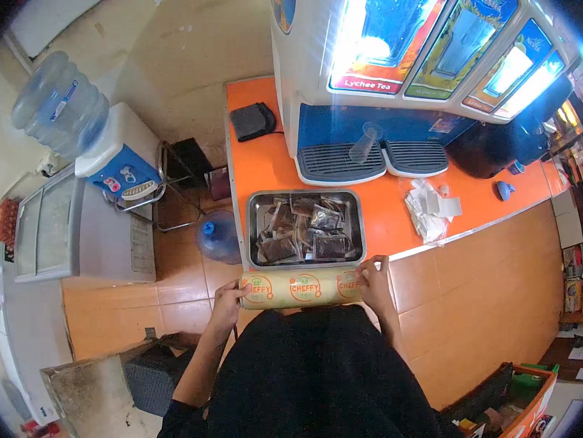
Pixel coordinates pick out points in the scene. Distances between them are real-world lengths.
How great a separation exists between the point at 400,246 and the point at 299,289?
33.1 cm

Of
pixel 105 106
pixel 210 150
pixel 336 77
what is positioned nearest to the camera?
pixel 336 77

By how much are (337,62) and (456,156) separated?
2.326 ft

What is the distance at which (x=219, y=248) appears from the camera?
1066mm

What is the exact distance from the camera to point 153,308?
4.169ft

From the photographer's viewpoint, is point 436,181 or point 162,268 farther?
point 162,268

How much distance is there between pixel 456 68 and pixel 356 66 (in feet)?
0.571

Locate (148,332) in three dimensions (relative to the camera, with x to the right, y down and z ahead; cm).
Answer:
(-99.0, 77.6, 117.2)

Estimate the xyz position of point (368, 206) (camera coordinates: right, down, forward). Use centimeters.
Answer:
(23.1, -3.8, 64.3)

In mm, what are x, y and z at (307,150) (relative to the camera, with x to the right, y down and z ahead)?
(43, -187, 590)

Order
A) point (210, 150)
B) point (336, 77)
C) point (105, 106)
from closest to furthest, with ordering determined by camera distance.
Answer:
point (336, 77)
point (105, 106)
point (210, 150)

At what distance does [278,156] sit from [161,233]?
1081 mm

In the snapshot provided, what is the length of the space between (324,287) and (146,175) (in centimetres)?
84.9

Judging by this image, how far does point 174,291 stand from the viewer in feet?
4.317

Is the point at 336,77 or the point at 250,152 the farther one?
the point at 250,152

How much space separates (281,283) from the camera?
0.490 m

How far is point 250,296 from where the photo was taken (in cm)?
48.0

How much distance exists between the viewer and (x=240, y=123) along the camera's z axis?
70.0 centimetres

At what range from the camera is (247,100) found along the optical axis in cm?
73.3

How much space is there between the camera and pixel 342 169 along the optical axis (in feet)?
1.949

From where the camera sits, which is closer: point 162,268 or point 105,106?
point 105,106

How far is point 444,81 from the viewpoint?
0.245 m

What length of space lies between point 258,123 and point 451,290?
5.493 ft
